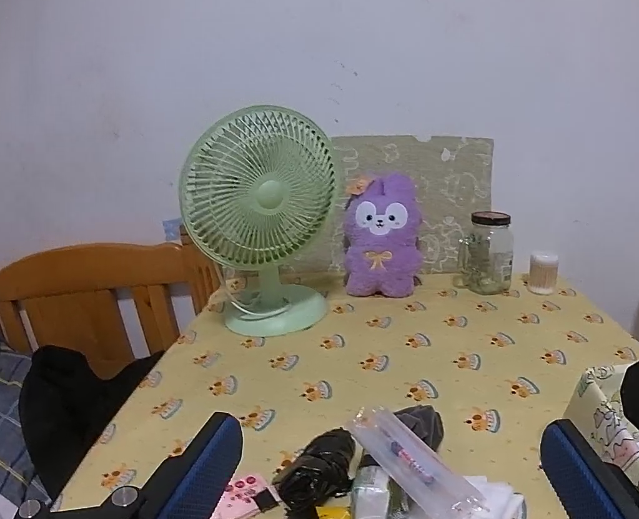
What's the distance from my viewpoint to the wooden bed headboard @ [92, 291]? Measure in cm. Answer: 83.3cm
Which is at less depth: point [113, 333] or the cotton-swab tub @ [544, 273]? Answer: The cotton-swab tub @ [544, 273]
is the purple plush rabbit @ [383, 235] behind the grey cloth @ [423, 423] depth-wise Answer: Yep
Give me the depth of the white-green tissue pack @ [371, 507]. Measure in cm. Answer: 19.6cm
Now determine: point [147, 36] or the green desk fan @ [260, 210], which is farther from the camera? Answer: Point [147, 36]
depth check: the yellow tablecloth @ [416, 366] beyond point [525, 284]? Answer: Nope
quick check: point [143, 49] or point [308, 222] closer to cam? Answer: Point [308, 222]
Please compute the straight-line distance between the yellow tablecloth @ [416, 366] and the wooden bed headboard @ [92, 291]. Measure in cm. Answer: 79.3cm
